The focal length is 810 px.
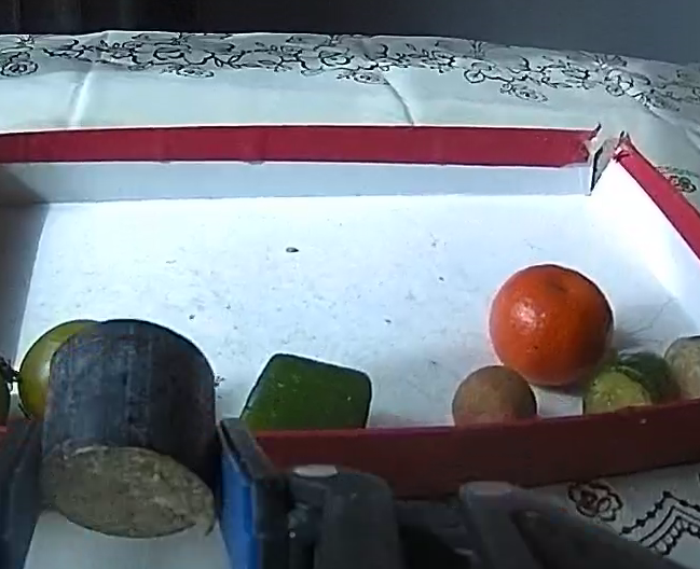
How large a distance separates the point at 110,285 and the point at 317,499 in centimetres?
21.2

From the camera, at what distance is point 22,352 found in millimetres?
256

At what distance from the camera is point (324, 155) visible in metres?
0.366

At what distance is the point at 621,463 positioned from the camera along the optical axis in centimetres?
24.1

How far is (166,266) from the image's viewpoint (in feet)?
1.018

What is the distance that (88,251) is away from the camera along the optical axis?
31.4 centimetres

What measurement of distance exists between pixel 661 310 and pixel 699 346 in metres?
0.078

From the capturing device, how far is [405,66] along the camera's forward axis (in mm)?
572

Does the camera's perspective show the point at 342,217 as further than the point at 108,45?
No

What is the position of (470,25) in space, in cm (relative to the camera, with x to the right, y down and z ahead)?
(20.8, -40.5, 123.8)

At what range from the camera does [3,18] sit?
31.96 inches

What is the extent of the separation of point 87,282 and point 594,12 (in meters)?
1.100

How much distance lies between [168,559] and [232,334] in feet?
0.327

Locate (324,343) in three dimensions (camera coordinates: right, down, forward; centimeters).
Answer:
(-0.9, 2.1, 28.6)

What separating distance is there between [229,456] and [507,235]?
0.258m

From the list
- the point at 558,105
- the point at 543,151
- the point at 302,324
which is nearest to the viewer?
the point at 302,324

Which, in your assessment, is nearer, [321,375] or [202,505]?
[202,505]

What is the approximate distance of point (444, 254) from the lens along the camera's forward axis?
34.4 cm

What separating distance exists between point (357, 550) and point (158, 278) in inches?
9.15

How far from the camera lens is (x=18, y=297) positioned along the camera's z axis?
0.281 meters

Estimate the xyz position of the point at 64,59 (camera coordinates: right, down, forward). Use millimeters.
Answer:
(-193, -156, 514)

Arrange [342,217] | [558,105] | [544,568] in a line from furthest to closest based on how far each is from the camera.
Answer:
1. [558,105]
2. [342,217]
3. [544,568]

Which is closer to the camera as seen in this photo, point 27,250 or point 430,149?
point 27,250
